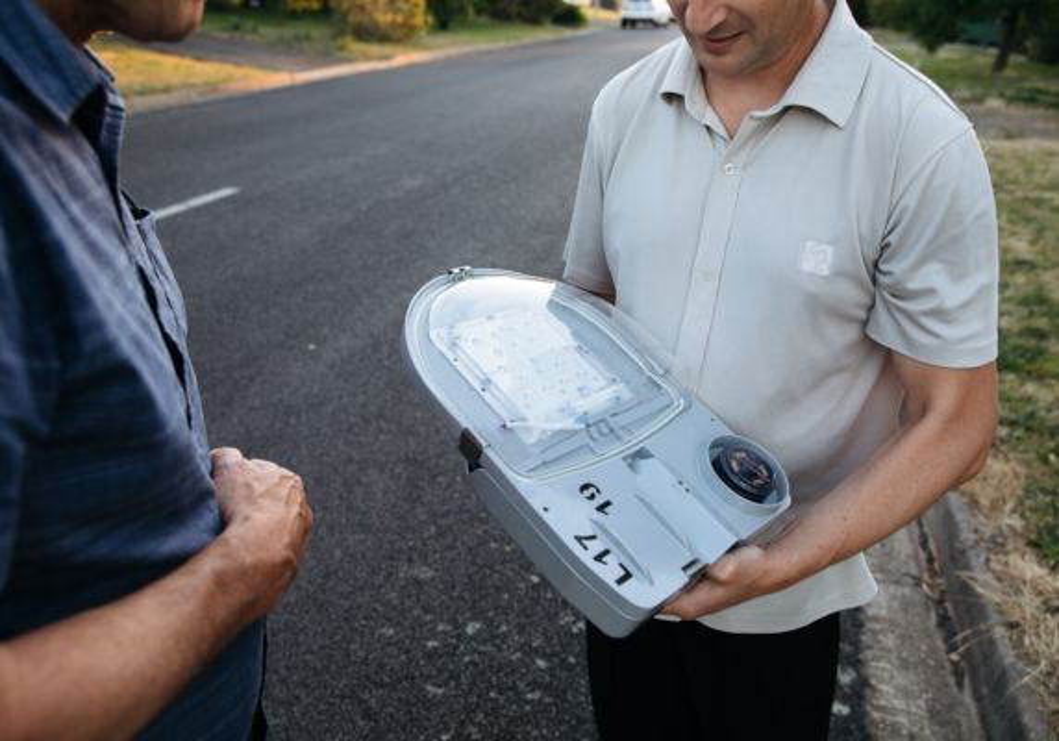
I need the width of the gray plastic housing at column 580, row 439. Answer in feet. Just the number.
0.8
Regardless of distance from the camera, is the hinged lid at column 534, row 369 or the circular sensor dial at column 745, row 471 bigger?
hinged lid
